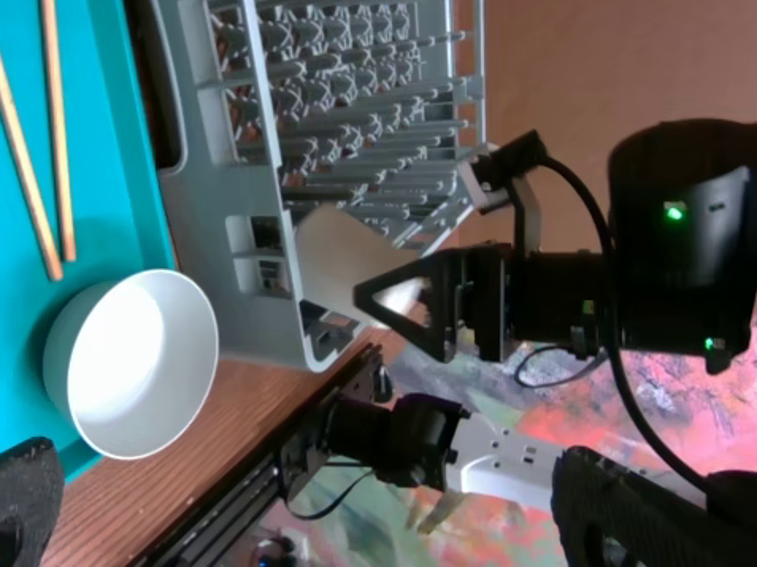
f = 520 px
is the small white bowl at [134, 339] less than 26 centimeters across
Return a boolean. true
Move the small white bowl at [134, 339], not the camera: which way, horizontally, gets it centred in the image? right
